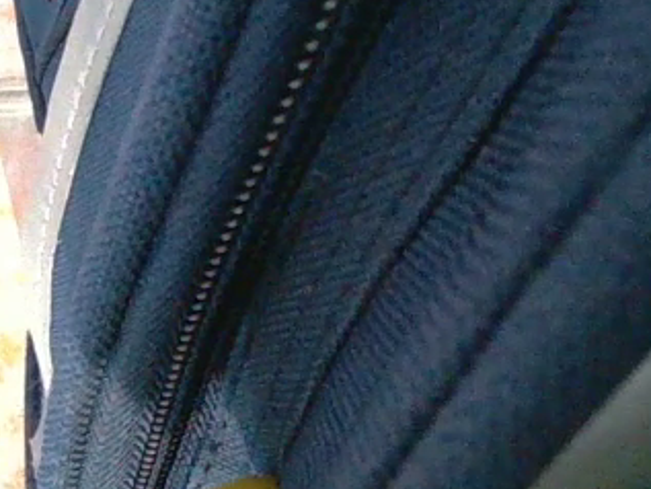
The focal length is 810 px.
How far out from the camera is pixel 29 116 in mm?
658

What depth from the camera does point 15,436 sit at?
770 millimetres

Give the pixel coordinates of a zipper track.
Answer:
[288, 134]

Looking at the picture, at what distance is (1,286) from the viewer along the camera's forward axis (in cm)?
80.3

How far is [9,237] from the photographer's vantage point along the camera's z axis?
32.33 inches
